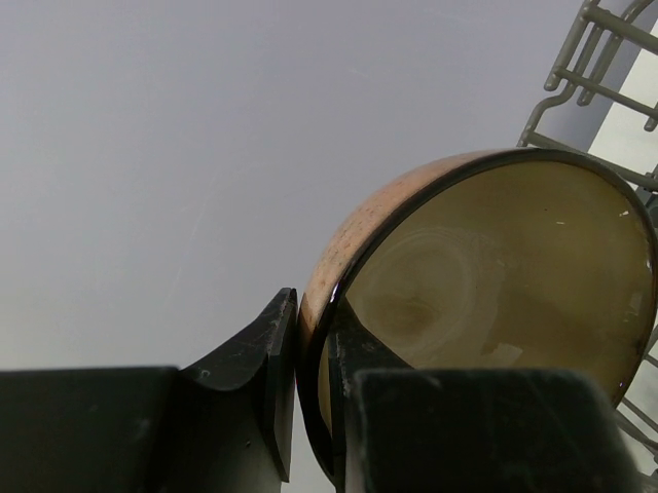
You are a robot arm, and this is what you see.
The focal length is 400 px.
In the actual world, the spot at pixel (368, 57) is how far from the spot at pixel (129, 264)?
Answer:
26.8 cm
What distance is the spot at pixel (368, 57) from the camera at?
Answer:
30.7 cm
What distance separates the spot at pixel (86, 268) from the camera?
Answer:
35.4 cm
